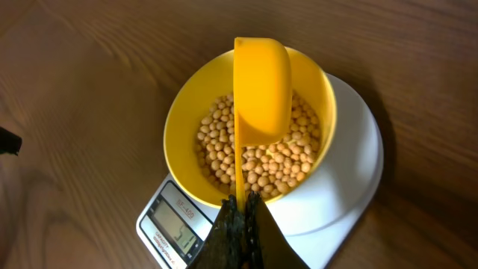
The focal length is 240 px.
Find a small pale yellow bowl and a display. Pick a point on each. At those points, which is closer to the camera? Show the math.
Small pale yellow bowl: at (208, 85), depth ≈ 19.9 cm
Display: at (169, 221), depth ≈ 22.0 cm
Depths: 19.9 < 22.0
Closer: small pale yellow bowl
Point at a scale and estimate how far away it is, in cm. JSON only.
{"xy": [316, 213], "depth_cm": 16.4}
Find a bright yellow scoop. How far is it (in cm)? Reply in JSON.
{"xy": [263, 86], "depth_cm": 11.8}
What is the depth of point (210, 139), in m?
0.195
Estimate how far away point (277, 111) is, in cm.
12.0
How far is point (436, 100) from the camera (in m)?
0.199
